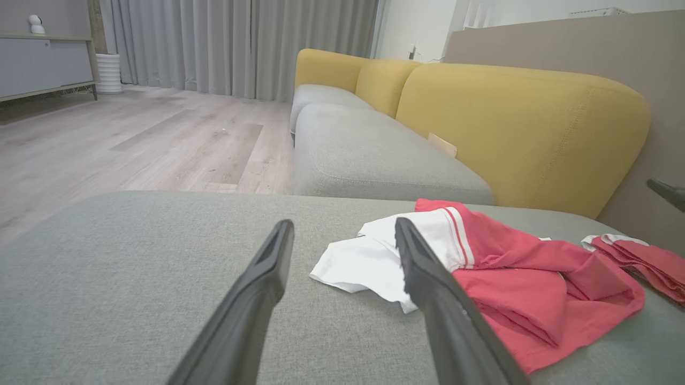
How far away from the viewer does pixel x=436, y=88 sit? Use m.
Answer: I'd estimate 1.21 m.
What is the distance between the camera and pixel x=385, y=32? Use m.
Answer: Somewhere near 2.88 m.
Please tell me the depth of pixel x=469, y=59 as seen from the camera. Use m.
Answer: Its depth is about 1.48 m.
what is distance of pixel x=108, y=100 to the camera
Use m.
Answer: Looks like 2.26 m.
